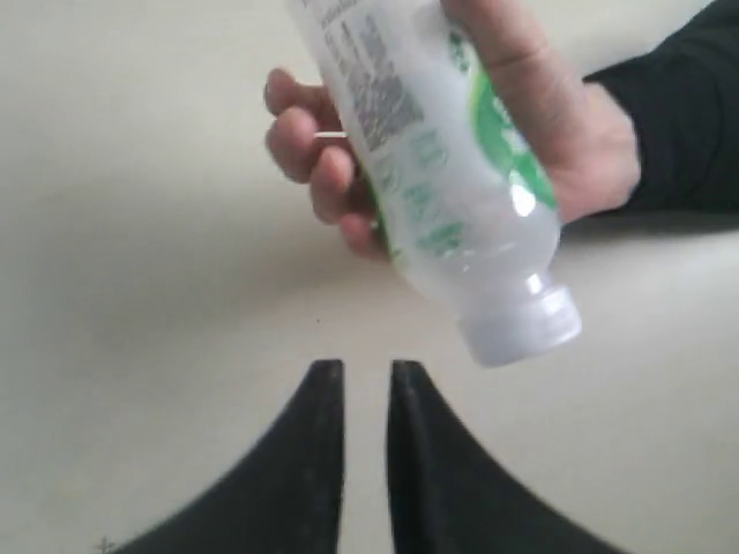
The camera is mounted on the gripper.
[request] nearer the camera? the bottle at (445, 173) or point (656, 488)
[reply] The bottle at (445, 173).
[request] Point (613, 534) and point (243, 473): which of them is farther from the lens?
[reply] Point (613, 534).
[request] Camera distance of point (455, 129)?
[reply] 15.8 cm.
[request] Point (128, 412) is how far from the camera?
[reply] 29.8 cm.
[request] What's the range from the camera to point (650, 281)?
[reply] 35.3 cm.
